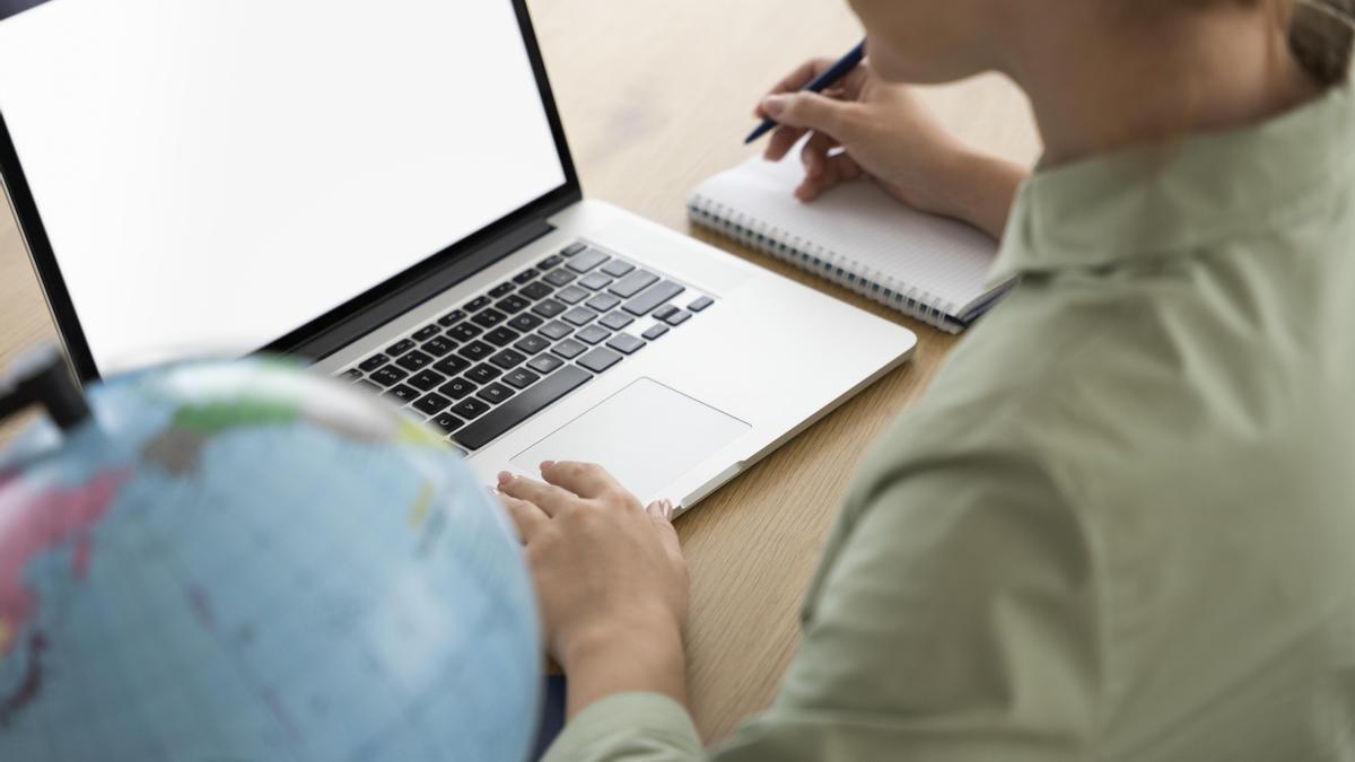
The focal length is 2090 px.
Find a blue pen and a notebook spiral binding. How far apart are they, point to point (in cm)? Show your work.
Blue pen: at (820, 85), depth ≈ 144.4 cm
Notebook spiral binding: at (825, 264), depth ≈ 135.7 cm
Gap in the image plane ≈ 12.9 cm
Depth gap = 144.4 − 135.7 = 8.7 cm
Distance = √(gap in the image plane² + depth gap²) = √(12.9² + 8.7²) = 15.6 cm
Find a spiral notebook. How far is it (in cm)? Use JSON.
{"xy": [855, 241], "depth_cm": 136.8}
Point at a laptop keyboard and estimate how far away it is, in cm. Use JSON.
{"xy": [527, 343], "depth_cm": 129.4}
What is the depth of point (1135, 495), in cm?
90.1
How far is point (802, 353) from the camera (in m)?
1.281
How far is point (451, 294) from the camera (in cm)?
133.8
